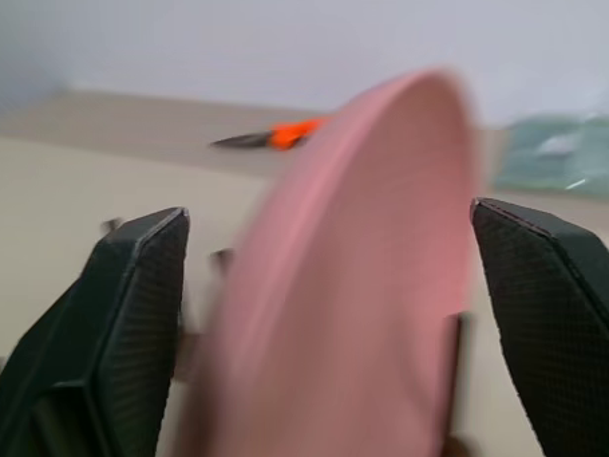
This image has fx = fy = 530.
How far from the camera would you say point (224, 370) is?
The depth is 0.077 m.
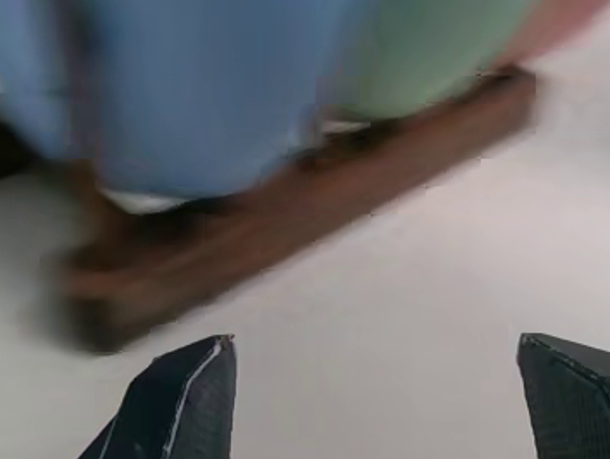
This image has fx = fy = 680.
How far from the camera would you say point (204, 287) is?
The depth is 0.182 m.
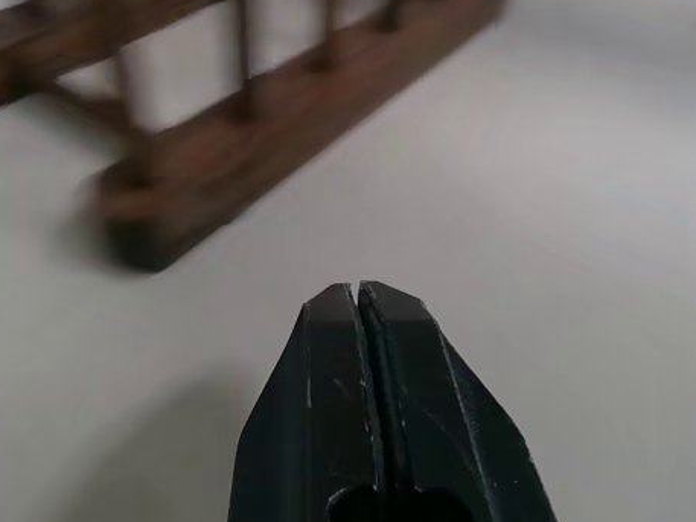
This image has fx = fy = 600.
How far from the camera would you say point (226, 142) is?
The depth is 0.155 m.
